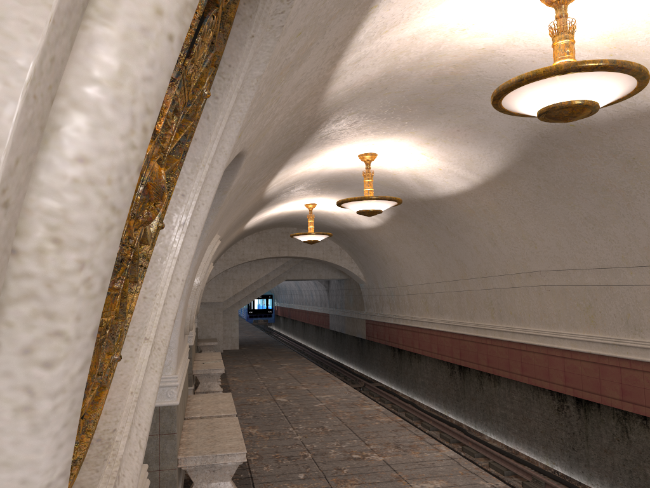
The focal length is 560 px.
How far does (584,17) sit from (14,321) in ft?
16.2

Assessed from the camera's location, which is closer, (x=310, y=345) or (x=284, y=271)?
(x=284, y=271)

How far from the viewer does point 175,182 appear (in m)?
1.24

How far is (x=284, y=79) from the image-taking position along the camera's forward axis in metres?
2.90

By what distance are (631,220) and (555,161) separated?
1.10m

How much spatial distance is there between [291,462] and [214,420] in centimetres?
99

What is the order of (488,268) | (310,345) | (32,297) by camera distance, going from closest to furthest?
(32,297)
(488,268)
(310,345)

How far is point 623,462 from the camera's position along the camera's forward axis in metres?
7.51

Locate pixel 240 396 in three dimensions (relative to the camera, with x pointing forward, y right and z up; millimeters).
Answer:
(10605, -1585, -2876)

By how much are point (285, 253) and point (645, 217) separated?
12.5 meters

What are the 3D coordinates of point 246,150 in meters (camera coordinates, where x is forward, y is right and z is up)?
(3.68, -0.51, 0.61)

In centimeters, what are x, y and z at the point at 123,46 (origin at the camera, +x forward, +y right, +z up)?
(29, -10, 10)

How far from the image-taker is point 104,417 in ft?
3.33

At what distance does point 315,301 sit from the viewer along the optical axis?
90.7 ft

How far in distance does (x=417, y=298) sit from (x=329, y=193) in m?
4.06

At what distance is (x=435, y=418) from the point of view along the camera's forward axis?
12.8 metres

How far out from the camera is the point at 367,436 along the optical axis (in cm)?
746

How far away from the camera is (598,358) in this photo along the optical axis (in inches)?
307

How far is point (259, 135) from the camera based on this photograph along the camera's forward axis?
370cm

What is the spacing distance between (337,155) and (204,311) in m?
11.8

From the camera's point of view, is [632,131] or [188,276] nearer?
[188,276]

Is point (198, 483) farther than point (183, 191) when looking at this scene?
Yes

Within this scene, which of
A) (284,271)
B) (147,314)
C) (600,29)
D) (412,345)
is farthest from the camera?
(284,271)
